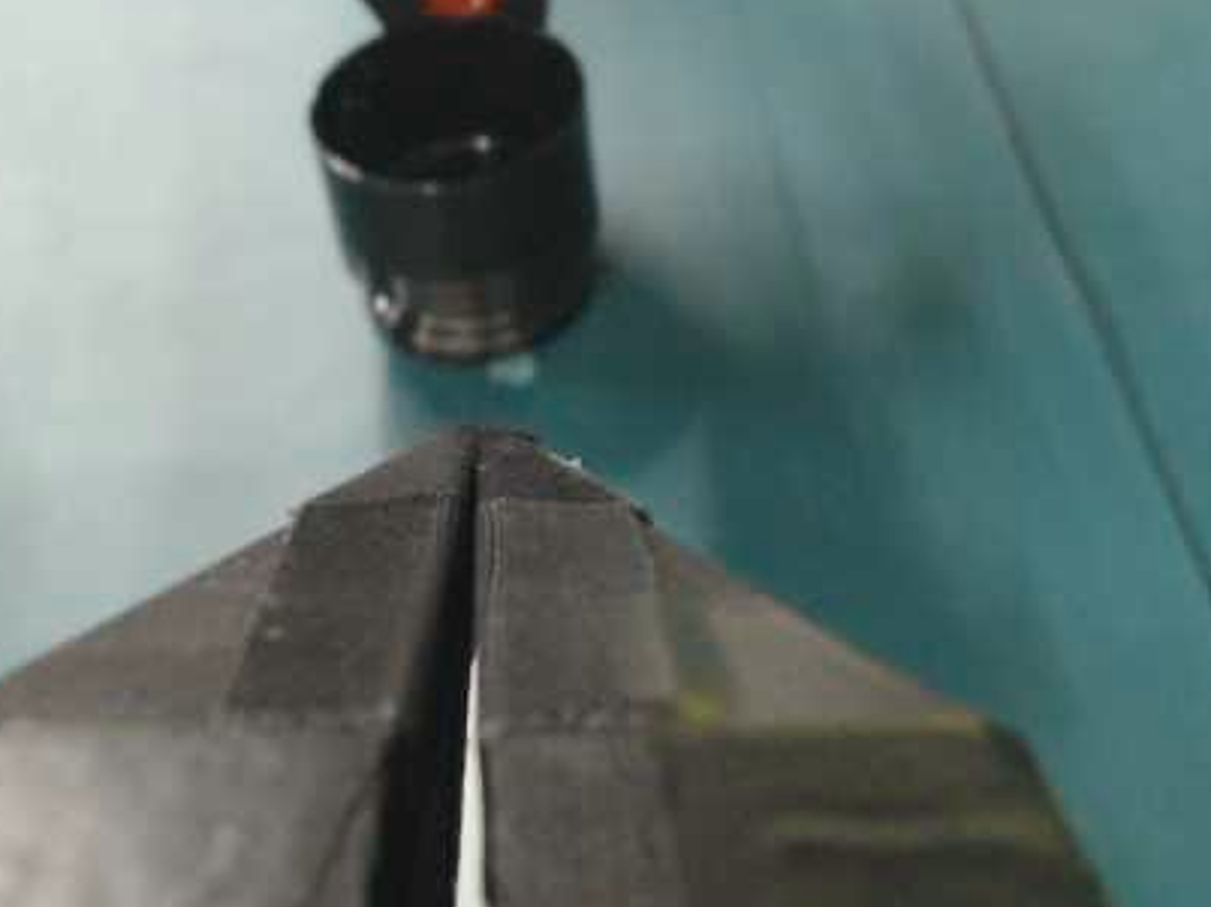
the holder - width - 6.7 cm
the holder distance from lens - 45.6 cm
